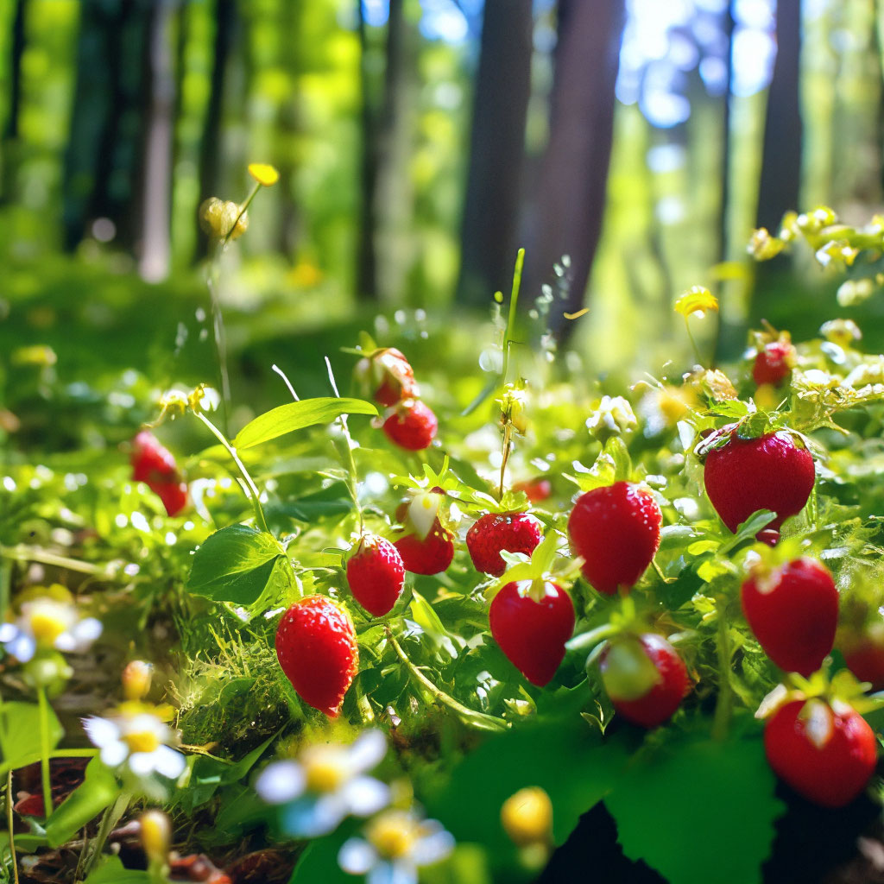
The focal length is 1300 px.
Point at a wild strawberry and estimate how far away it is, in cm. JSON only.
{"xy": [318, 652], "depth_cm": 24.1}
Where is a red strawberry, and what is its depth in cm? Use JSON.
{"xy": [615, 534], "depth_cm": 23.6}
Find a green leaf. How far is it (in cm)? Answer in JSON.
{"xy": [298, 419], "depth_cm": 27.0}
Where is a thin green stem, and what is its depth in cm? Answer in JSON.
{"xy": [723, 675], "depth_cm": 23.7}
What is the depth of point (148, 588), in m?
0.360
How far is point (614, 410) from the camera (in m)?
0.263
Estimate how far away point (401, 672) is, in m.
0.258
